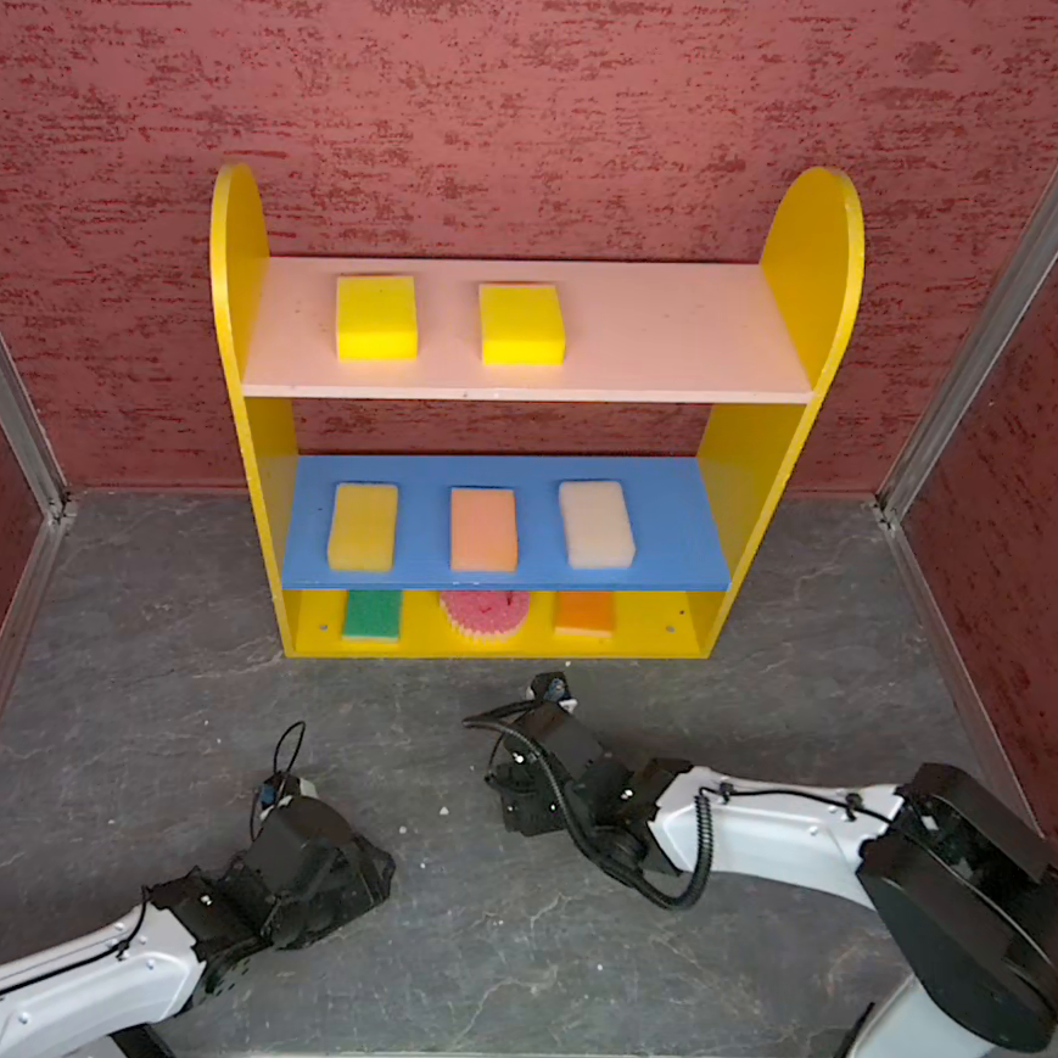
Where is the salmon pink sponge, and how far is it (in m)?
(483, 520), 0.983 m
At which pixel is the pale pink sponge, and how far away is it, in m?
(598, 521), 0.991 m
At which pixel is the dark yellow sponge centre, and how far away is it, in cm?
(363, 532), 98.0 cm
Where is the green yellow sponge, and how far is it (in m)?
(371, 614), 1.071 m
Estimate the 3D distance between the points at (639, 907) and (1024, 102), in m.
0.89
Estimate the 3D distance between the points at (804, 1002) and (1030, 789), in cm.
41.3
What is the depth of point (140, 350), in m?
1.10
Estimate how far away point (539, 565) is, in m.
0.97
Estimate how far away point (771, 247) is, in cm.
86.6
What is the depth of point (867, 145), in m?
0.90
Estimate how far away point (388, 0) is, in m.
0.79
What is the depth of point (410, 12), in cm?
79.7
